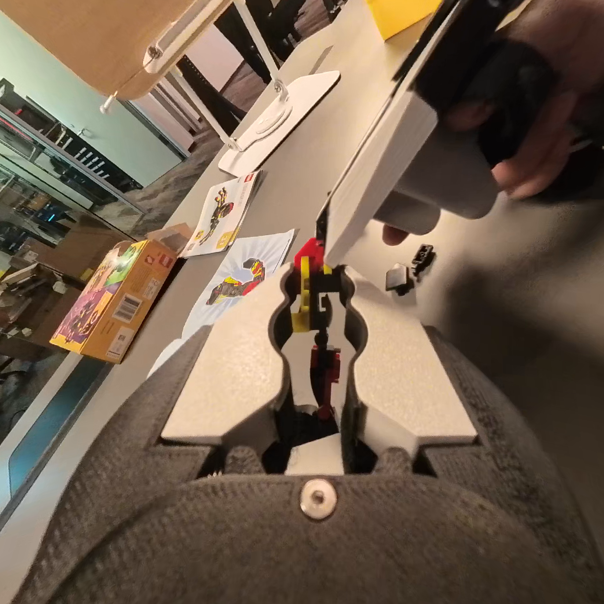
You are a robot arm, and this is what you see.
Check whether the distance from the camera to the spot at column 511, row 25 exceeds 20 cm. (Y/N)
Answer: N.
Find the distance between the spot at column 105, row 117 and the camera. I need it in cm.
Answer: I'd say 360.3 cm.
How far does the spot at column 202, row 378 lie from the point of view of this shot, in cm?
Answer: 7.9 cm from the camera.
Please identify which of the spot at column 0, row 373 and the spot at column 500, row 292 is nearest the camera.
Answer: The spot at column 500, row 292 is in front.
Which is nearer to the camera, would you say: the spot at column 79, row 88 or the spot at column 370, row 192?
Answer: The spot at column 370, row 192 is the nearer one.
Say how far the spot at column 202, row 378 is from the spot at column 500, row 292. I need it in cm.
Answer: Somewhere around 15.8 cm.
